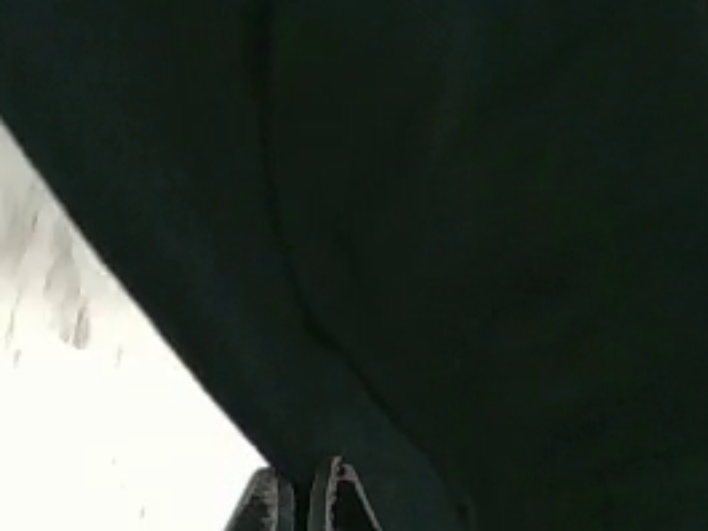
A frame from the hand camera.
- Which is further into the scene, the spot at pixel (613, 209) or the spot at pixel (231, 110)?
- the spot at pixel (613, 209)
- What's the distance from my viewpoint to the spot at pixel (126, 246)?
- 28.8 cm
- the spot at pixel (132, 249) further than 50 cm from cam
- no
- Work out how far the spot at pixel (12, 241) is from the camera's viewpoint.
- 27.6 cm
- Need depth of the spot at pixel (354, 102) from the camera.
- 31.5 cm
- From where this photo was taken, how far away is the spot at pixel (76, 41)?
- 27.2 cm
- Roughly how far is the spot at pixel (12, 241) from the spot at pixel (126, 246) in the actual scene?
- 3.1 cm
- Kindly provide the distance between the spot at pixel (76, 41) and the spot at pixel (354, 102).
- 8.4 cm
